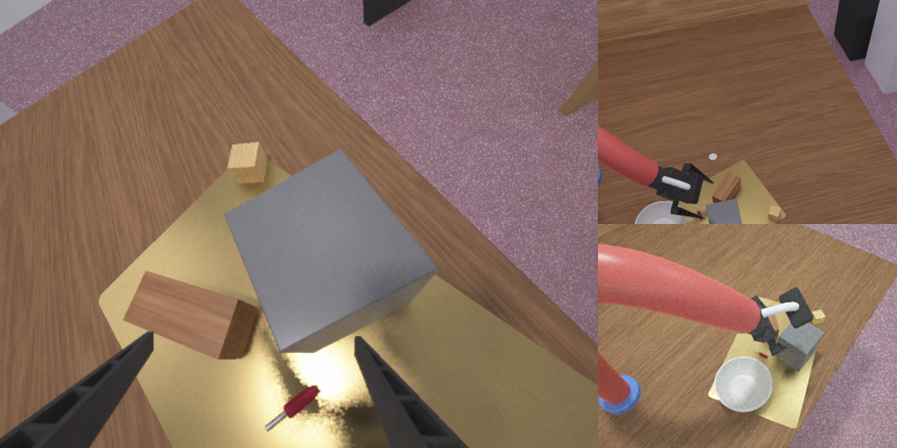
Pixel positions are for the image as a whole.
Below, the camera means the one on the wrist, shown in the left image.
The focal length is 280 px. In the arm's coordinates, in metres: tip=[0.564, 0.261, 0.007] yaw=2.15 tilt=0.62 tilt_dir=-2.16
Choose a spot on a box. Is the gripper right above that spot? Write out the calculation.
Box: at (326, 256)
Spot straight below the gripper: (298, 347)
Gap right in the image: about 0.034 m
Gap up in the image: about 0.039 m
Image right, in the arm's axes = (cos(yaw), sin(yaw)) = (cos(2.15), sin(2.15)) = (-0.547, 0.837)
Image up, in the arm's axes = (-sin(yaw), cos(yaw)) = (-0.837, -0.547)
Move = gap right * image right + gap up * image up = 0.034 * (-0.547, 0.837) + 0.039 * (-0.837, -0.547) = (-0.051, 0.007) m
New position = tip + move = (0.564, 0.261) + (-0.051, 0.007) = (0.513, 0.268) m
Distance to move = sqrt((-0.051)^2 + 0.007^2) = 0.051 m
Lined up (within 0.02 m)? 0.051 >= 0.02, so no
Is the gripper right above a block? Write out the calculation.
Block: at (192, 315)
Spot straight below the gripper: (298, 347)
Gap right in the image: about -0.068 m
Gap up in the image: about 0.019 m
Image right, in the arm's axes = (cos(yaw), sin(yaw)) = (cos(2.15), sin(2.15)) = (-0.547, 0.837)
Image up, in the arm's axes = (-sin(yaw), cos(yaw)) = (-0.837, -0.547)
Move = gap right * image right + gap up * image up = -0.068 * (-0.547, 0.837) + 0.019 * (-0.837, -0.547) = (0.021, -0.067) m
New position = tip + move = (0.564, 0.261) + (0.021, -0.067) = (0.585, 0.194) m
Distance to move = sqrt(0.021^2 + (-0.067)^2) = 0.070 m
Lined up (within 0.02 m)? 0.070 >= 0.02, so no
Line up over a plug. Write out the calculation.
Plug: at (295, 405)
Spot straight below the gripper: (298, 347)
Gap right in the image: about -0.001 m
Gap up in the image: about -0.035 m
Image right, in the arm's axes = (cos(yaw), sin(yaw)) = (cos(2.15), sin(2.15)) = (-0.547, 0.837)
Image up, in the arm's axes = (-sin(yaw), cos(yaw)) = (-0.837, -0.547)
Move = gap right * image right + gap up * image up = -0.001 * (-0.547, 0.837) + (-0.035) * (-0.837, -0.547) = (0.030, 0.018) m
New position = tip + move = (0.564, 0.261) + (0.030, 0.018) = (0.594, 0.279) m
Distance to move = sqrt(0.030^2 + 0.018^2) = 0.035 m
Lined up already (within 0.02 m)? 0.035 >= 0.02, so no
